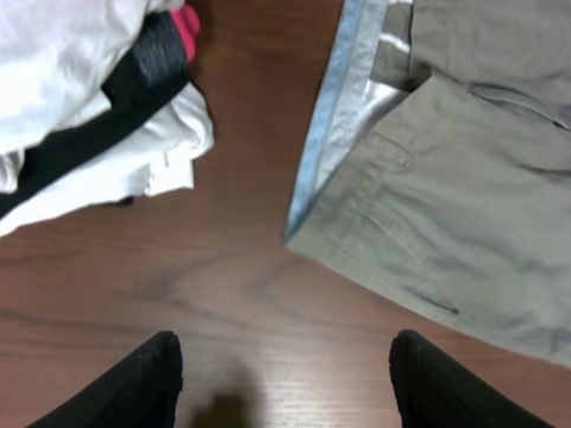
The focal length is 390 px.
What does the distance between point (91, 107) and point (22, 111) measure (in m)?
0.045

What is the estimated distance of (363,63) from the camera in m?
0.366

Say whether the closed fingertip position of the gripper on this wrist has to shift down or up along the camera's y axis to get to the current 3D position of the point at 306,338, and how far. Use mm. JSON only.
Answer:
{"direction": "down", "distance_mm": 84}

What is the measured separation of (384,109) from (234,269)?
207 millimetres

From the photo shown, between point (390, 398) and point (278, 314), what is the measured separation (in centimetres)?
13.9

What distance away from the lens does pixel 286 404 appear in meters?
0.367

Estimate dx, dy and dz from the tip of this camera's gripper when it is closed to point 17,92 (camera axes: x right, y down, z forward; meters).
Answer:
(-0.148, -0.101, 0.118)

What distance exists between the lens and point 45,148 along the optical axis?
0.851 feet

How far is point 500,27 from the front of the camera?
1.229 ft

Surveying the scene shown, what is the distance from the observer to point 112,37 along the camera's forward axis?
23.9 cm

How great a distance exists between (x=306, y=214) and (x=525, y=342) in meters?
0.256

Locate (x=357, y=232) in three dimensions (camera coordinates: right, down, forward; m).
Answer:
(0.069, 0.018, 0.369)

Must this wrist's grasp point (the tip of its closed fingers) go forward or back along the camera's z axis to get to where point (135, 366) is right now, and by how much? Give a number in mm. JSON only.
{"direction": "back", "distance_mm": 23}

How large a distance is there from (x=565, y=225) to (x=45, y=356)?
0.515 metres

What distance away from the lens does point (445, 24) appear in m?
0.371

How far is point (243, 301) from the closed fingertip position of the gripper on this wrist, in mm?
274

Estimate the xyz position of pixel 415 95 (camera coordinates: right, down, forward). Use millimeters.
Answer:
(125, -114, 370)

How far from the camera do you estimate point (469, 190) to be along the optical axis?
0.375 meters

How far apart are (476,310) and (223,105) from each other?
0.316 m

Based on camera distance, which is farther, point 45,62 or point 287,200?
point 287,200

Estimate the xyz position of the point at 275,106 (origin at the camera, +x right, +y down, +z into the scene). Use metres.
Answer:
(-0.009, -0.100, 0.361)

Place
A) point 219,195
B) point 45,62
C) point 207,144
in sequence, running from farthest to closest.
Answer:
1. point 219,195
2. point 207,144
3. point 45,62

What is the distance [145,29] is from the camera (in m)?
0.264

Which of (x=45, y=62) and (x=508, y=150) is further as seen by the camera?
(x=508, y=150)

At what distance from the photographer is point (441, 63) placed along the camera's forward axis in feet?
1.218

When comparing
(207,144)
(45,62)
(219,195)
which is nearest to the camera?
(45,62)
